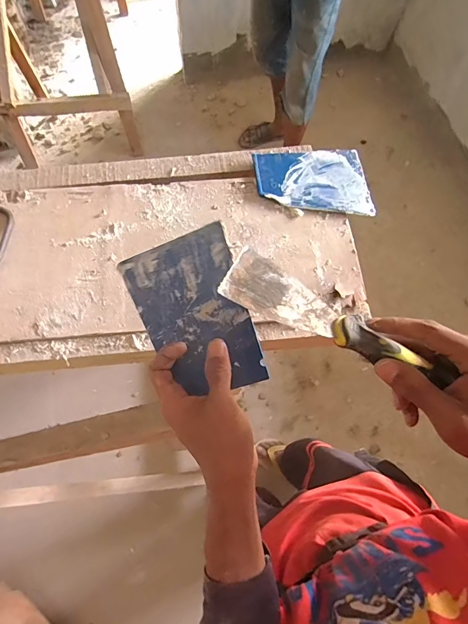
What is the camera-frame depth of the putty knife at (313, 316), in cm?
28.5
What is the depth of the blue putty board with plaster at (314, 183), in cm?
49.5
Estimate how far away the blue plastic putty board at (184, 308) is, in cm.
33.0
